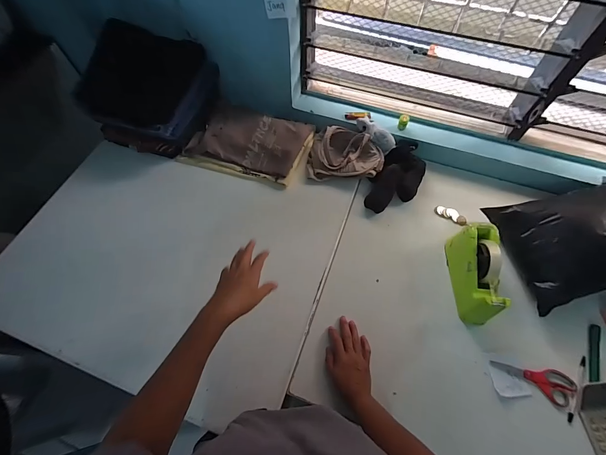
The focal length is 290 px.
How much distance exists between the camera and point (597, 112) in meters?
0.750

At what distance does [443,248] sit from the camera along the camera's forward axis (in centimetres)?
73.0

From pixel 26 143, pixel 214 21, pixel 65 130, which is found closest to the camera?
pixel 214 21

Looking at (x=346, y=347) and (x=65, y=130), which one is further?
(x=65, y=130)

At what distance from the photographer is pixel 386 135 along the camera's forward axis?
790 mm

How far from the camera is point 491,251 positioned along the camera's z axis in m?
0.606

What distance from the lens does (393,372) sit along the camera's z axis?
60.8cm

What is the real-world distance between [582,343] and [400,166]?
1.795 ft

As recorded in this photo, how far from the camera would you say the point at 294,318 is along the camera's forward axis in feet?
2.147

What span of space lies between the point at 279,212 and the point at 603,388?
763 mm

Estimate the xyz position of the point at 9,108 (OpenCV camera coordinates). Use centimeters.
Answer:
(-80.6, -32.7, 80.6)

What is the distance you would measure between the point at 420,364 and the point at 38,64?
1317 millimetres

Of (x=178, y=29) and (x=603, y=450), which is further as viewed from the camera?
(x=178, y=29)

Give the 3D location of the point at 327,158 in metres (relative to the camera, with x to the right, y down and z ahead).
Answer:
(0.070, -0.194, 0.819)

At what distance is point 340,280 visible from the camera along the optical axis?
70.0 centimetres

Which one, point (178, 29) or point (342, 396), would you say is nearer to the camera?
point (342, 396)

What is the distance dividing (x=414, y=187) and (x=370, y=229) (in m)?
0.168

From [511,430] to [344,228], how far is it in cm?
52.1

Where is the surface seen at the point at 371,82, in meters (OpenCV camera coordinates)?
(0.206, -0.436, 0.881)

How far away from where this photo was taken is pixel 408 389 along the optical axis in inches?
23.42

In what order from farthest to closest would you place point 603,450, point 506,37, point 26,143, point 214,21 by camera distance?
point 26,143 → point 214,21 → point 506,37 → point 603,450

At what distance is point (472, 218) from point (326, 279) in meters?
0.419

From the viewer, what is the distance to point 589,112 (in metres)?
0.756
